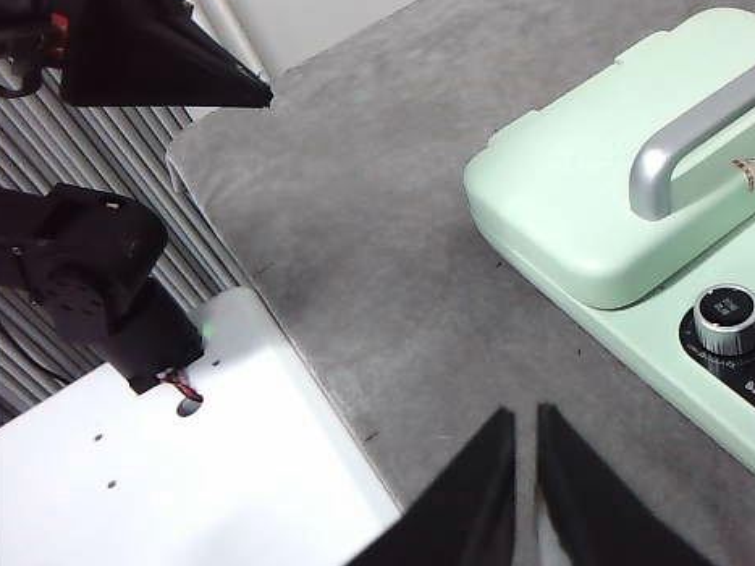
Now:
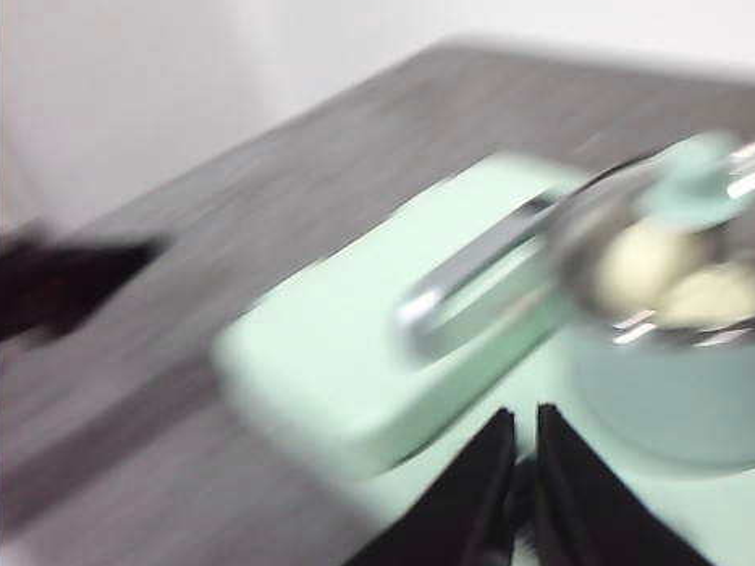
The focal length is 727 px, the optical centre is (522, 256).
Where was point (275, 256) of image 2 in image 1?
[488, 99]
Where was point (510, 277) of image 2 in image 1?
[746, 135]
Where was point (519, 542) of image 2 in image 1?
[743, 388]
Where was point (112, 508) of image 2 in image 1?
[363, 313]
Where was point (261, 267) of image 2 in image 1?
[475, 109]
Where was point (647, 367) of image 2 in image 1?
out of view
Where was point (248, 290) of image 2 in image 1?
[464, 130]
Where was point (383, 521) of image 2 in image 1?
[601, 353]
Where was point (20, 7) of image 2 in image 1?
out of view
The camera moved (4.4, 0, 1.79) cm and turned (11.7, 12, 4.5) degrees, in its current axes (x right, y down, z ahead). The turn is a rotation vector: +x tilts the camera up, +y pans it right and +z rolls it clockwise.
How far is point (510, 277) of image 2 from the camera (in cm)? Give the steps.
Match in image 1: (746, 135)
Lens distortion: small
With the camera's turn undone = (746, 135) rotated by (-11.7, -12, -4.5) degrees = (581, 276)
Shift in x = 581 - 510 = 71 px
Pixels from centre = 581 - 522 = 59 px
Depth = (focal length * move right - pixels from centre * move ahead) / shift = (727 * 4.4 - 59 * 1.79) / 71 = (3198.8 - 105.61) / 71 = 3093.19 / 71 = 43.6 cm
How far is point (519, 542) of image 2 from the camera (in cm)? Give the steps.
Match in image 1: (743, 388)
Lens distortion: small
With the camera's turn undone = (743, 388) rotated by (-11.7, -12, -4.5) degrees = (607, 528)
Shift in x = 607 - 519 = 88 px
Pixels from centre = 607 - 522 = 85 px
Depth = (focal length * move right - pixels from centre * move ahead) / shift = (727 * 4.4 - 85 * 1.79) / 88 = (3198.8 - 152.15) / 88 = 3046.65 / 88 = 34.6 cm
